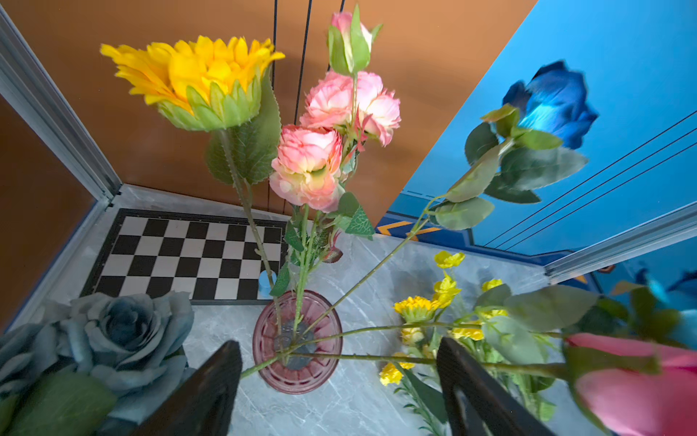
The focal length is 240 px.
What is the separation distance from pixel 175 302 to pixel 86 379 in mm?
63

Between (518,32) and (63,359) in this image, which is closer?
(63,359)

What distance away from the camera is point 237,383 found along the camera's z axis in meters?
0.09

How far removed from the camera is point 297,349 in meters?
0.28

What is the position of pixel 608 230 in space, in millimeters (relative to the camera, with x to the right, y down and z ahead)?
(653, 38, 593)

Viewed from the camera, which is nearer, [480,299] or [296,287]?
[480,299]

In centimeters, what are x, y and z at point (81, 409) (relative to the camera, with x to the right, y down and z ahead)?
(-12.2, 8.6, 11.4)

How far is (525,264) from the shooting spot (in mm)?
720

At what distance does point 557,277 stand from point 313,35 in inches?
35.17

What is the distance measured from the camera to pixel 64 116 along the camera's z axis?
1.299 feet

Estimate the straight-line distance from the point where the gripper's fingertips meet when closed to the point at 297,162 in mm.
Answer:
121

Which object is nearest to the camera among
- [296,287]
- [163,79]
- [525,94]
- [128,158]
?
[163,79]

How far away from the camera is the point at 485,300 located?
0.20 m

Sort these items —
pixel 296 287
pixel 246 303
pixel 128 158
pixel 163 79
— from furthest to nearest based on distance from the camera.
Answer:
pixel 128 158, pixel 246 303, pixel 296 287, pixel 163 79

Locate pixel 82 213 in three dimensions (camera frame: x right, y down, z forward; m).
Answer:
(-0.531, -0.001, 0.500)

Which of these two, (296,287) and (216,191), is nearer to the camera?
(296,287)

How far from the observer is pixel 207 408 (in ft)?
0.24

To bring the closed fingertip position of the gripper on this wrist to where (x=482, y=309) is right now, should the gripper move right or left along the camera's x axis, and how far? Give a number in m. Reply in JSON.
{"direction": "right", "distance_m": 0.114}

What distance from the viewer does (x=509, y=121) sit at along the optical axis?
189 mm

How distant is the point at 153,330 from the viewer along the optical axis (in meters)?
0.16

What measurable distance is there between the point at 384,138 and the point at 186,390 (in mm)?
167

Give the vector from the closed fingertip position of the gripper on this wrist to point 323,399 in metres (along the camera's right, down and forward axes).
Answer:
(-0.030, 0.254, 0.330)

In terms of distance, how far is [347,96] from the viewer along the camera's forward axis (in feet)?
0.55

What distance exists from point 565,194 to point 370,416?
1.831 ft

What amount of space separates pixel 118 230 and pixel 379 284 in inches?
20.56

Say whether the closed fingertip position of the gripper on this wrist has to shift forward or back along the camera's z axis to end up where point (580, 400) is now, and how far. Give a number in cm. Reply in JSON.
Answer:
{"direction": "forward", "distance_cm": 2.1}

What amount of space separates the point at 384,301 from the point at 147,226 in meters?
0.50
